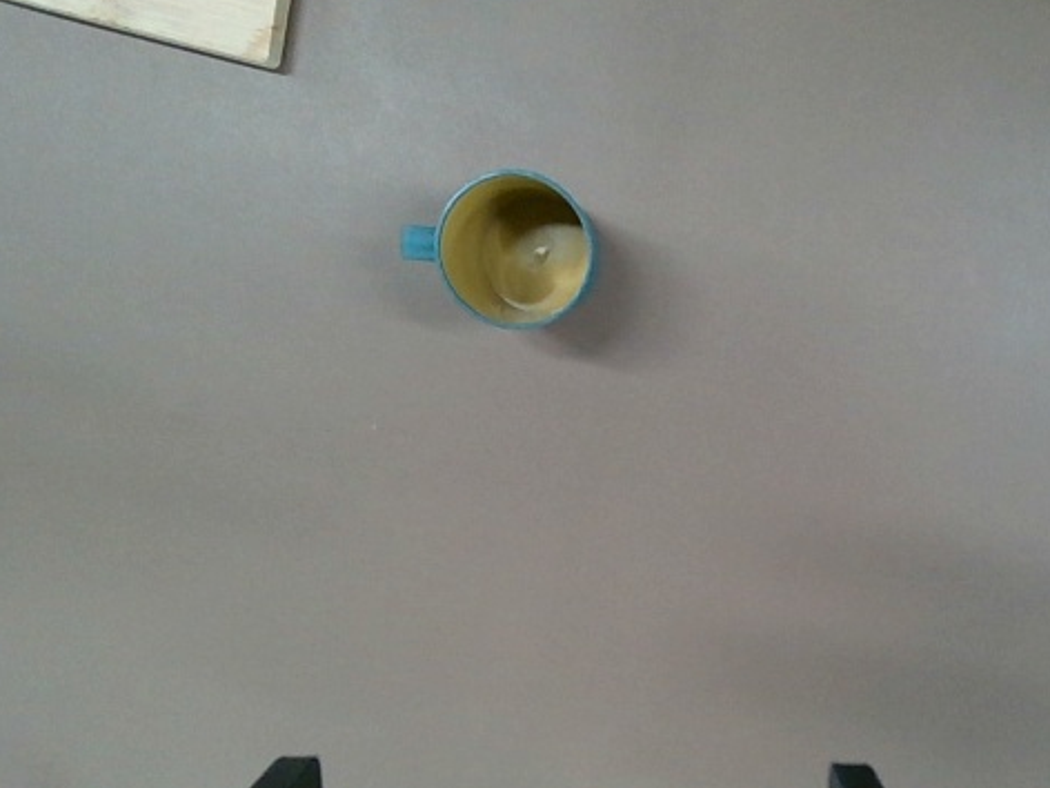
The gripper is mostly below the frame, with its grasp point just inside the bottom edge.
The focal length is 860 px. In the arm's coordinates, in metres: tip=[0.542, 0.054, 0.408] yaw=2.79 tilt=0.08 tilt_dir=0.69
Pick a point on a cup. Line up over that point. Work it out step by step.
Cup: at (512, 248)
Spot straight below the gripper: (643, 442)
Gap right in the picture ≈ -0.082 m
Gap up in the picture ≈ 0.124 m
Picture right, in the arm's axes = (cos(yaw), sin(yaw)) = (cos(2.79), sin(2.79)) = (-0.939, 0.344)
Picture up, in the arm's axes = (-sin(yaw), cos(yaw)) = (-0.344, -0.939)
Move = gap right · picture right + gap up · picture up = -0.082 · (-0.939, 0.344) + 0.124 · (-0.344, -0.939) = (0.034, -0.145) m
New position = tip + move = (0.542, 0.054) + (0.034, -0.145) = (0.576, -0.091) m
Distance to move = √(0.034² + (-0.145)²) = 0.149 m
Already lined up (within 0.02 m)? 0.149 ≥ 0.02, so no
